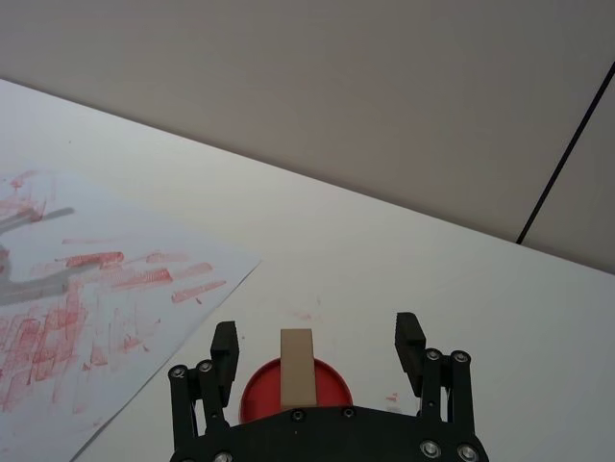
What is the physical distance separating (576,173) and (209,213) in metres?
0.353

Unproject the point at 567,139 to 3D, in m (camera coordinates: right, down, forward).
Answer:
(0.235, -0.084, 0.341)

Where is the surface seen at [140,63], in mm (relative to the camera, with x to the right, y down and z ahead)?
(-215, -214, 477)

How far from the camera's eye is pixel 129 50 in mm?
475

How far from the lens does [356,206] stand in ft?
1.348

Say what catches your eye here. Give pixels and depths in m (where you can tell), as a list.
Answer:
- counter [384,259]: 0.350 m
- stamp [296,371]

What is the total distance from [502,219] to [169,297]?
33.4 cm

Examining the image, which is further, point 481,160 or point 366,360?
point 481,160

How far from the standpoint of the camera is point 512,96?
0.341 m

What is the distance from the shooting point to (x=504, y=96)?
34.4cm

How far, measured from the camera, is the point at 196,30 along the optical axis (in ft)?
1.403

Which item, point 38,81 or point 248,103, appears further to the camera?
point 38,81

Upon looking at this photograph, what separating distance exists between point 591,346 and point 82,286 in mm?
401

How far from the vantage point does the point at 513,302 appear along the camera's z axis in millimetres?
324

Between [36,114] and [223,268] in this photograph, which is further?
[36,114]

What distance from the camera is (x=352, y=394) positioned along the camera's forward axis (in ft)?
0.790

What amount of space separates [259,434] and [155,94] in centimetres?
49.0

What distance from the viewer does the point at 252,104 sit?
17.50 inches
